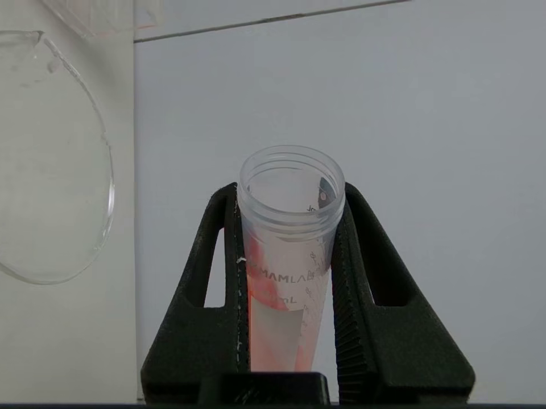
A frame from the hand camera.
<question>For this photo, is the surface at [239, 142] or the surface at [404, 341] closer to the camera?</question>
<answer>surface at [404, 341]</answer>
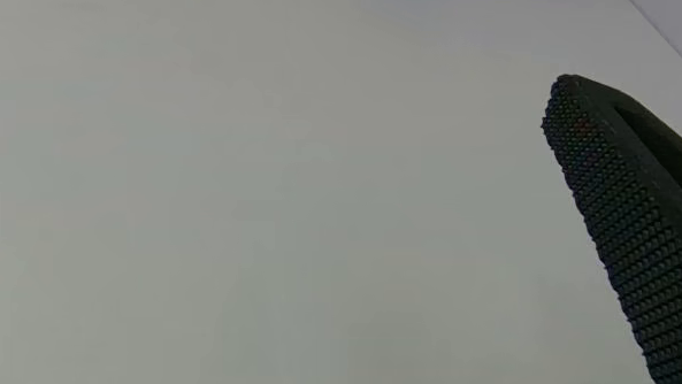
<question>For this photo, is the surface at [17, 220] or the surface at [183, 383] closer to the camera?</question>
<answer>surface at [183, 383]</answer>
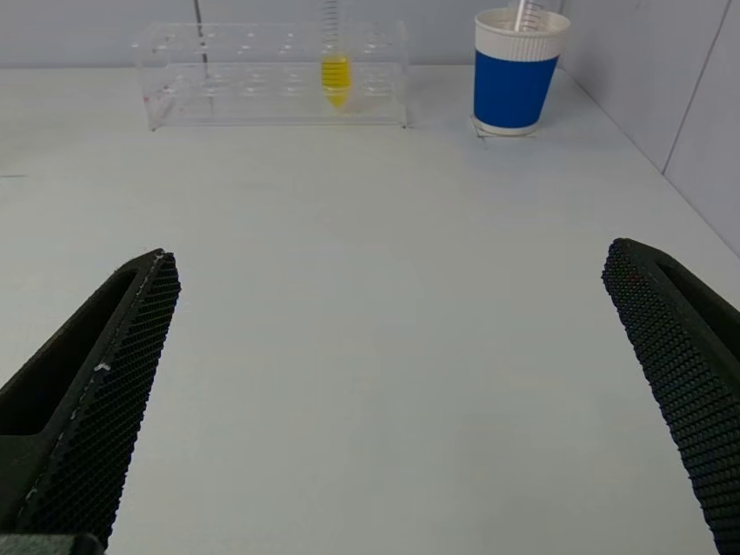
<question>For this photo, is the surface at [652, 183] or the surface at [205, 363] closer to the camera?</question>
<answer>surface at [205, 363]</answer>
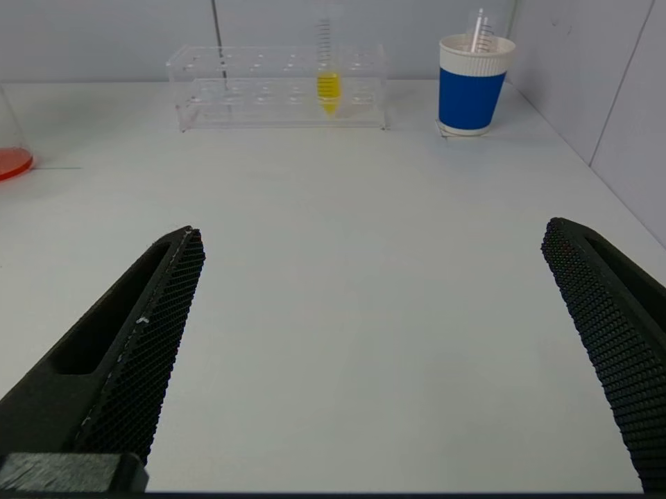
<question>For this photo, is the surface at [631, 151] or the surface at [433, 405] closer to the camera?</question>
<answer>surface at [433, 405]</answer>
